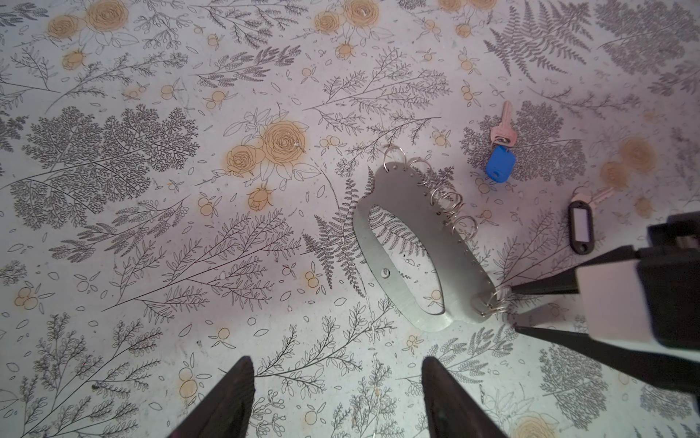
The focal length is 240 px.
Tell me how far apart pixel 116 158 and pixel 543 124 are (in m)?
0.42

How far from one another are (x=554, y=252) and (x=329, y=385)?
23.1 cm

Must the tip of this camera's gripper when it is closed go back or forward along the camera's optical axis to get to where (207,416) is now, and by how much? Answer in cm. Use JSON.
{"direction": "back", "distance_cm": 2.8}

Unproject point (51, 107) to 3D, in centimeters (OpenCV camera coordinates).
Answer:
(-26.3, -10.5, 22.3)

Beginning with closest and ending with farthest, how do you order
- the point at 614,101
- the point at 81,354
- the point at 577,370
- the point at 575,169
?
1. the point at 81,354
2. the point at 577,370
3. the point at 575,169
4. the point at 614,101

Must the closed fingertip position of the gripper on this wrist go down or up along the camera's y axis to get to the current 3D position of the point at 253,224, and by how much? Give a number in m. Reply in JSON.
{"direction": "up", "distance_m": 0.055}

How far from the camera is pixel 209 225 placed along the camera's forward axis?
211 millimetres

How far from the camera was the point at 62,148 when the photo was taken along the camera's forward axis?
0.709 ft

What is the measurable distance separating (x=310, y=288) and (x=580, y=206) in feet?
0.88

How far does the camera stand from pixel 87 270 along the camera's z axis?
0.645ft

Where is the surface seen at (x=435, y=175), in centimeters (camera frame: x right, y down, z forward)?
(9.2, -4.8, 23.6)

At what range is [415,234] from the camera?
0.725 ft

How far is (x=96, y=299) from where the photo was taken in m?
0.19

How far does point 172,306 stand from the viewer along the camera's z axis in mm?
195

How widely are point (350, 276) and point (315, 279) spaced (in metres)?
0.03

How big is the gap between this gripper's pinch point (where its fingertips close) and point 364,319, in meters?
0.11

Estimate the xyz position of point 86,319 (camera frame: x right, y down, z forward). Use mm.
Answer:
(-196, 65, 189)

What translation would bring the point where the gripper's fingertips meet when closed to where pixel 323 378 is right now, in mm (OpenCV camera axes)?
(-12, 58, 98)

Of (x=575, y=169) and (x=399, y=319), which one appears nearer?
(x=399, y=319)

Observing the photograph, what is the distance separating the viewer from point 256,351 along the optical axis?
7.59 inches

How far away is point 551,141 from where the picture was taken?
253mm

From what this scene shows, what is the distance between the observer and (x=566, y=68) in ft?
0.90

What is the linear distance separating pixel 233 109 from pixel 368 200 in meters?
0.15

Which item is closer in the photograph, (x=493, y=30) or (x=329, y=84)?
(x=329, y=84)

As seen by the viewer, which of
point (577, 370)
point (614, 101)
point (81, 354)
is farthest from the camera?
point (614, 101)

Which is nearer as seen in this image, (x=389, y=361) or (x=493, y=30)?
(x=389, y=361)

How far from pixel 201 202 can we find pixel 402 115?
205 mm
